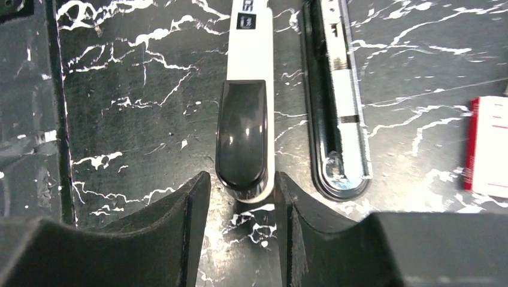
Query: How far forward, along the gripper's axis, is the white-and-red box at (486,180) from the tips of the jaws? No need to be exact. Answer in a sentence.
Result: Moving straight along its axis, the tool tip reaches the level of the white-and-red box at (486,180) after 1 centimeter.
